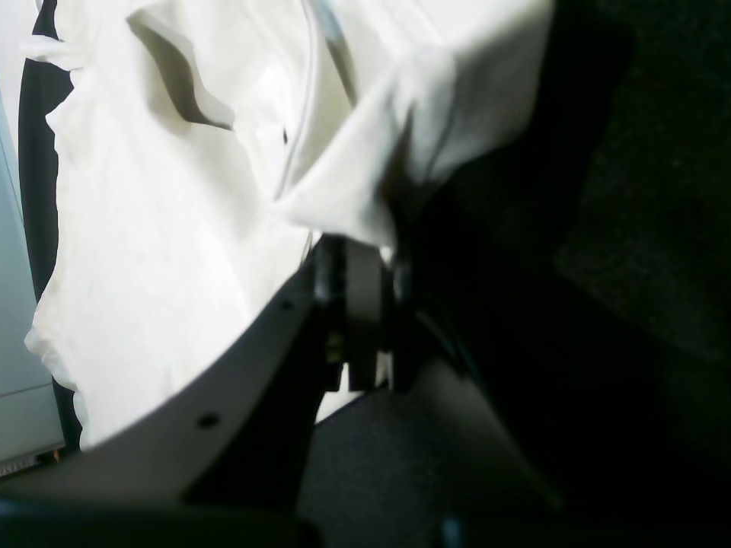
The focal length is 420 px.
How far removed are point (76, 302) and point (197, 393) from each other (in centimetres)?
46.4

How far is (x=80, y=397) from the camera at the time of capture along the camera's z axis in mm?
510

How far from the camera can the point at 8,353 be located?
0.61 m

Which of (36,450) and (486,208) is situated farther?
(36,450)

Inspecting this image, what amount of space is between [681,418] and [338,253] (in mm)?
81

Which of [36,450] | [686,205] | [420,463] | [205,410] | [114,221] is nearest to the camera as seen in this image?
[205,410]

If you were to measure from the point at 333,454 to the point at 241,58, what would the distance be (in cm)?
15.5

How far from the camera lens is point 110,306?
362mm

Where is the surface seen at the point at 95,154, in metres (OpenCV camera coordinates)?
(-0.206, -0.091, 0.323)

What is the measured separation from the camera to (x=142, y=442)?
54 mm

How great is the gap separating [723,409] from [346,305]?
80 millimetres

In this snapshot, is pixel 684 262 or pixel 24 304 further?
pixel 24 304

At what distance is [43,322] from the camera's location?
51.1cm

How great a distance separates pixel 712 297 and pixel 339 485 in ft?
0.47

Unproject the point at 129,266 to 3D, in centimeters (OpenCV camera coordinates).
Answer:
(-17.4, -0.5, 31.2)

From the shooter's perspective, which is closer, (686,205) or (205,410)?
(205,410)

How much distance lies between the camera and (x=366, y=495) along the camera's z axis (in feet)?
0.52

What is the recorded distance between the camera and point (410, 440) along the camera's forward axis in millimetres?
141

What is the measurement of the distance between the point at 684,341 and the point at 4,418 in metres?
0.79

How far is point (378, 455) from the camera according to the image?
153mm

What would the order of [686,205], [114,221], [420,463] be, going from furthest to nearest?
[114,221], [420,463], [686,205]

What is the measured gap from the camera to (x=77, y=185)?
362 millimetres

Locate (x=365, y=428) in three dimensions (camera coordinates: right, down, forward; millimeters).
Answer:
(0, 58, 156)
